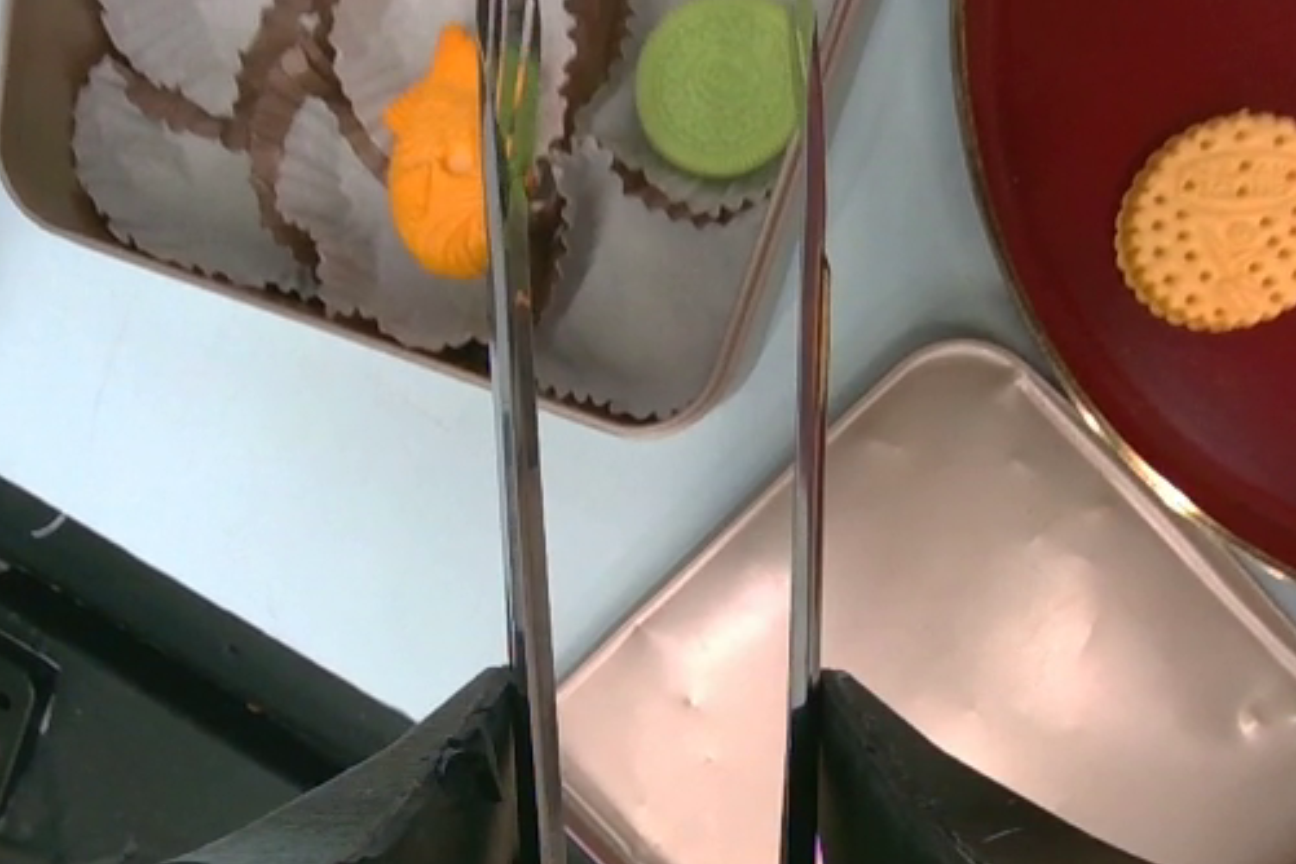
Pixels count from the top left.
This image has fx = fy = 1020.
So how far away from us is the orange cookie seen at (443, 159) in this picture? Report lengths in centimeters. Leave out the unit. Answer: 24.6
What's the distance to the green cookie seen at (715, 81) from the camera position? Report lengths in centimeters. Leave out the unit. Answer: 24.3
